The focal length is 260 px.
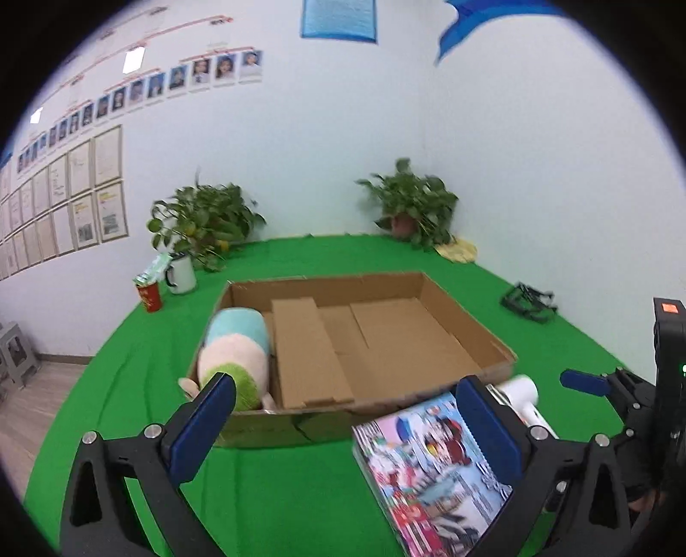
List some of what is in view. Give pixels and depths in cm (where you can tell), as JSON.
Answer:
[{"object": "colourful picture box", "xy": [433, 467]}, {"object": "white hair dryer", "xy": [523, 392], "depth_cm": 27.4}, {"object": "red cup", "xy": [149, 296], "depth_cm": 56.8}, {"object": "shallow cardboard tray", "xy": [472, 343], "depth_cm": 40.7}, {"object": "cardboard divider", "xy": [307, 356], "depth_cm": 34.1}, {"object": "black folding rack", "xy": [530, 302]}]

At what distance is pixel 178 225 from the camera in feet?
3.09

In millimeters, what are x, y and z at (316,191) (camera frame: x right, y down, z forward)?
(-152, -536, 1270)

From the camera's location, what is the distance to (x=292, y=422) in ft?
0.86

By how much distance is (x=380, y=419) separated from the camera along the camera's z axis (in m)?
0.27

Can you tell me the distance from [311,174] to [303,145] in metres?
0.17

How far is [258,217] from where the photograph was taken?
126.4 centimetres

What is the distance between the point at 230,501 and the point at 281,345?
0.22 m

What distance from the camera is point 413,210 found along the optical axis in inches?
43.29

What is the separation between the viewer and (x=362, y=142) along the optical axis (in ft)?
3.94

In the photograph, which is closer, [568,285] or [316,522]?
[316,522]

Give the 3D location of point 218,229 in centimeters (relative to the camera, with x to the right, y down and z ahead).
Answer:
(-52.0, -27.1, 95.9)

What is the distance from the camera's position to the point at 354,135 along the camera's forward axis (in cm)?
117.9

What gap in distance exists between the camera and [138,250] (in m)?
1.18

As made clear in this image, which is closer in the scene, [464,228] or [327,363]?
[327,363]

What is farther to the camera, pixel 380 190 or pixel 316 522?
pixel 380 190

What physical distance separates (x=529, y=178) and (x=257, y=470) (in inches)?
37.69

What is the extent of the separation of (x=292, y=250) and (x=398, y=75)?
45.19 inches
